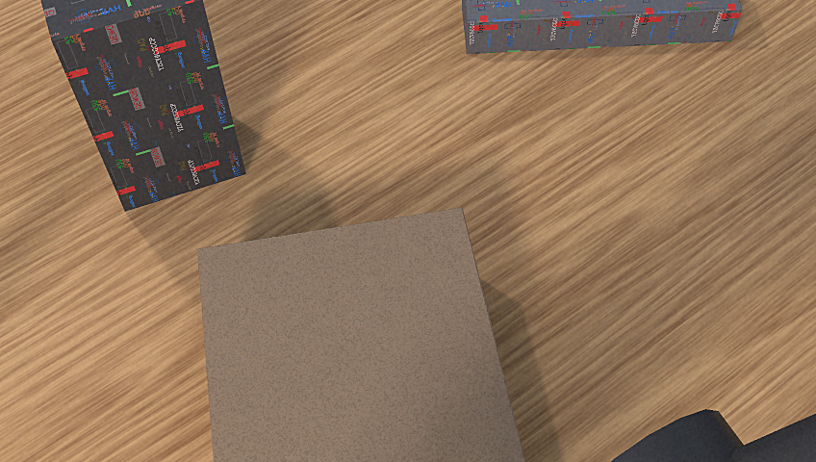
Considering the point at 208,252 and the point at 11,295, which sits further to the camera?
the point at 11,295

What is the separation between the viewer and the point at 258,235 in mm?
705

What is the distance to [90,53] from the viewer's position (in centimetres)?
59.6

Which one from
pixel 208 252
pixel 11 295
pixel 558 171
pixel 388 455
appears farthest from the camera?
pixel 558 171

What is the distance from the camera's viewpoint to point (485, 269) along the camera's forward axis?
68.7 centimetres

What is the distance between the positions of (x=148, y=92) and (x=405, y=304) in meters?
0.20

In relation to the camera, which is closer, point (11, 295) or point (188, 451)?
point (188, 451)

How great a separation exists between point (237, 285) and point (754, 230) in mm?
340

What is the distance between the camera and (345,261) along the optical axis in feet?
2.01

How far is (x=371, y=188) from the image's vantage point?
0.72 metres

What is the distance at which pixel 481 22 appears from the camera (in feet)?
2.50

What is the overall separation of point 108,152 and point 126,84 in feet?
0.19

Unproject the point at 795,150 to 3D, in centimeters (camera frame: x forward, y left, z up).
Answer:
(73.4, -26.8, 5.6)

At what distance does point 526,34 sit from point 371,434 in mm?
348

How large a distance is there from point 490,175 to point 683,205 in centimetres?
13.1

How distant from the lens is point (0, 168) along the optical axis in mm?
740

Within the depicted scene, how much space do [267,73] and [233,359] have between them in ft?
0.90

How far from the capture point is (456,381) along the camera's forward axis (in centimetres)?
57.1

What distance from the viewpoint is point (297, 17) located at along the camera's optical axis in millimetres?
814

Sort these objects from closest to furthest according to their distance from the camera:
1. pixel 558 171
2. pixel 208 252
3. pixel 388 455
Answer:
pixel 388 455
pixel 208 252
pixel 558 171

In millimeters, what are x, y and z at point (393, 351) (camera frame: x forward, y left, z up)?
(581, 8, -66)

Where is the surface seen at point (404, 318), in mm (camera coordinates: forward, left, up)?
(593, 2, -49)

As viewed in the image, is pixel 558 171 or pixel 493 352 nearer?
pixel 493 352
